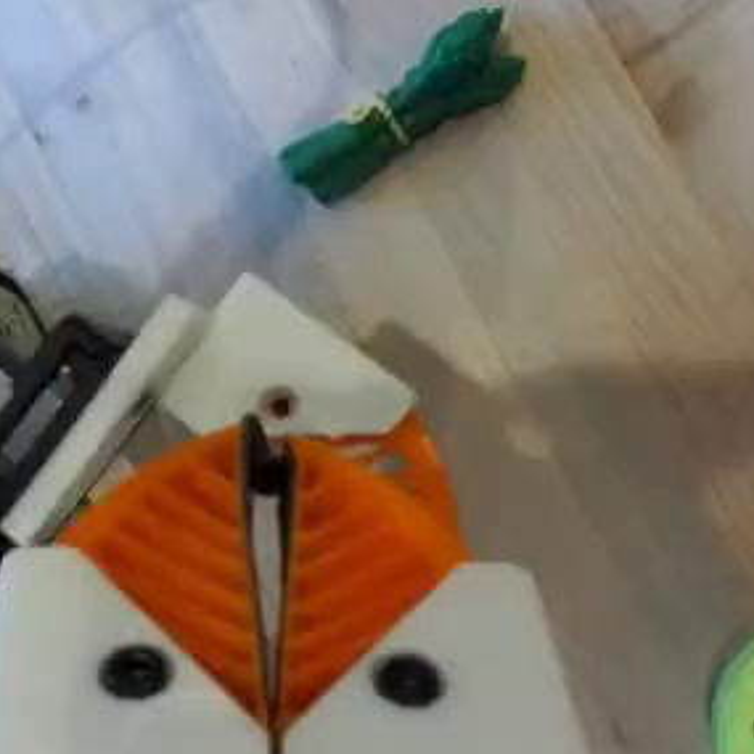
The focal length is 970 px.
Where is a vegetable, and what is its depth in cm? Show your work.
Location: (398, 109)
Opposite edges: (295, 181), (504, 41)
Size in pixels = √((504 − 295)² + (181 − 41)²) = 252 px
Real size ≈ 9.6 cm
Depth = focal length × real size / size in pixels = 970 × 9.6 / 252 = 37.0 cm
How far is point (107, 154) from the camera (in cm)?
43.4
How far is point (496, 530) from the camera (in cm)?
39.1
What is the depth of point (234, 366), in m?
0.235
